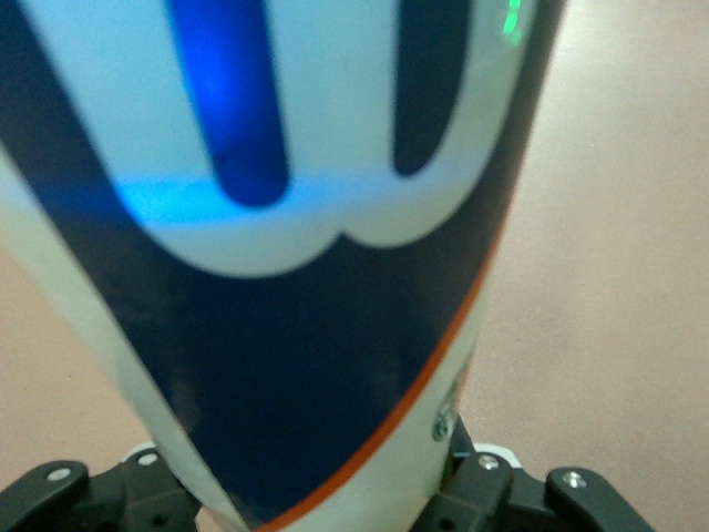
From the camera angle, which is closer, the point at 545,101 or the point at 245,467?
the point at 245,467

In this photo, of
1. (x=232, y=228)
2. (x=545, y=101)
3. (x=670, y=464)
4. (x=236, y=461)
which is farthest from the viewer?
(x=545, y=101)

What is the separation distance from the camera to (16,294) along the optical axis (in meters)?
0.271

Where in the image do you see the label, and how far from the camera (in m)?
(332, 277), 0.054 m

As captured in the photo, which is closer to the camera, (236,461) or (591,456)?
(236,461)

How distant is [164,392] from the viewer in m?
0.062

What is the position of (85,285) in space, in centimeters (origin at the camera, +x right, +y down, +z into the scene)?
(-3.3, 0.2, 5.1)

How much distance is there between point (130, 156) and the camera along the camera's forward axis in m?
0.044

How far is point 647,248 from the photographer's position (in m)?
0.277

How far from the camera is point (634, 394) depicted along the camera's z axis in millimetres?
201

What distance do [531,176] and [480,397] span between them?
0.215 m

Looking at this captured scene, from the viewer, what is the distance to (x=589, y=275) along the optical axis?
26.1 centimetres

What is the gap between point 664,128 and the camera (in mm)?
399

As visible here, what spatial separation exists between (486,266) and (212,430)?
0.050 meters

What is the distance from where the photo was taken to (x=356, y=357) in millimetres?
62

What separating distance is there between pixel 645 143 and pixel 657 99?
11.4cm

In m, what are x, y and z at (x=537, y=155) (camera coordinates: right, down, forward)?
(0.156, -0.100, 0.372)

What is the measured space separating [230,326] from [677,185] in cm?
38.6
